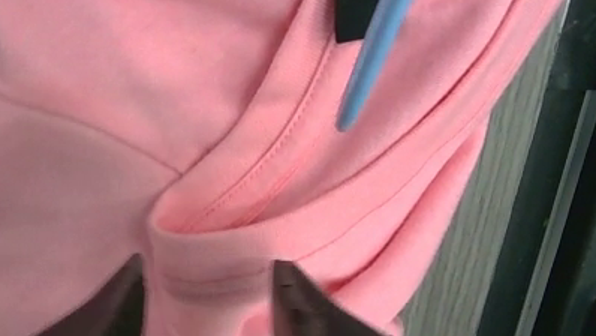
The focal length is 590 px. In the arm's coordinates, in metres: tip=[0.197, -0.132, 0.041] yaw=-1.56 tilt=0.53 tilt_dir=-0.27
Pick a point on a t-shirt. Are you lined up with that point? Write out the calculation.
T-shirt: at (47, 60)
Spot straight below the gripper: (208, 252)
Offset right in the picture ~ -0.037 m
Offset up in the picture ~ 0.050 m
Picture right, in the arm's axes = (cos(yaw), sin(yaw)) = (cos(-1.56), sin(-1.56)) = (0.011, -1.000)
Picture up, in the arm's axes = (-sin(yaw), cos(yaw)) = (1.000, 0.011)
Move = offset right * picture right + offset up * picture up = -0.037 * (0.011, -1.000) + 0.050 * (1.000, 0.011) = (0.050, 0.038) m
Goal = tip + move = (0.197, -0.132) + (0.050, 0.038) = (0.247, -0.094) m
Distance to move = sqrt(0.050**2 + 0.038**2) = 0.063 m
Lined up (within 0.02 m)? 0.063 >= 0.02, so no
